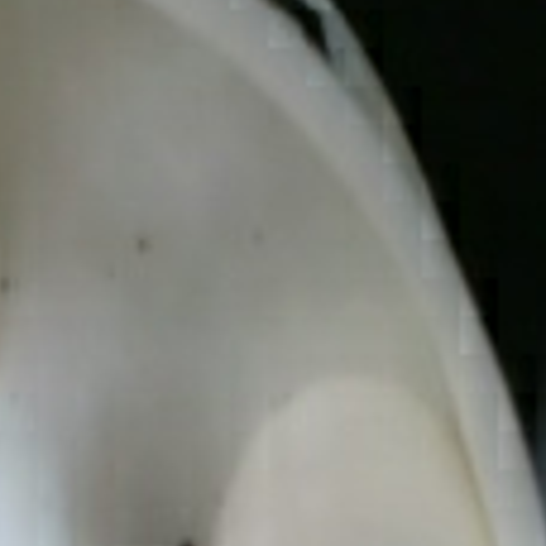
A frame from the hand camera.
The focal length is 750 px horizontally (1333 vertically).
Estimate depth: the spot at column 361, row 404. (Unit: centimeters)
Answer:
Around 7.9 cm.
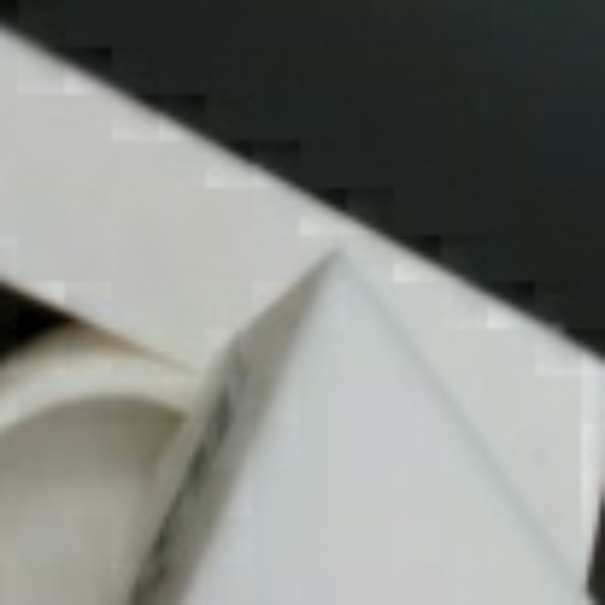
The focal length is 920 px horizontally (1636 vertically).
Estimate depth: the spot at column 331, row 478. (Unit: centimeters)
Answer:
Around 8.5 cm.
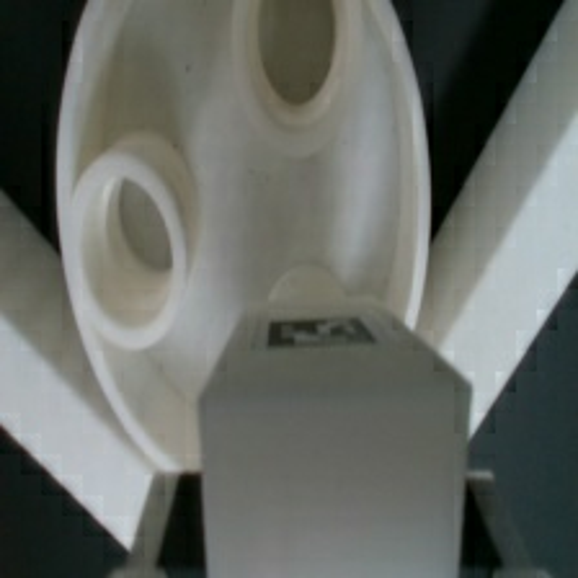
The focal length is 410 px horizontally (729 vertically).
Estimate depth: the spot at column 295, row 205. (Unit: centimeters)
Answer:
Around 12.9 cm.
